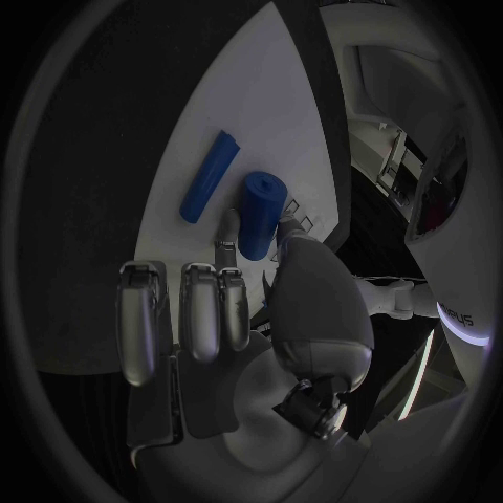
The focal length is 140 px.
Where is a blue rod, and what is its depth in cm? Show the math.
Position in the image: (209, 176)
Endpoints: (183, 219), (232, 136)
Size in pixels = √((232 − 183)² + (219 − 136)²) = 96 px
Real size ≈ 5.3 cm
Distance from the camera = focal length × real size ÷ size in pixels = 140 × 5.3 ÷ 96 = 7.7 cm
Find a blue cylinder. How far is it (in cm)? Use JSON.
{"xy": [259, 215], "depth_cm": 10.2}
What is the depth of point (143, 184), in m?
0.07
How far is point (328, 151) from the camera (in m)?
0.14
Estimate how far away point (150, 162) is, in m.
0.07
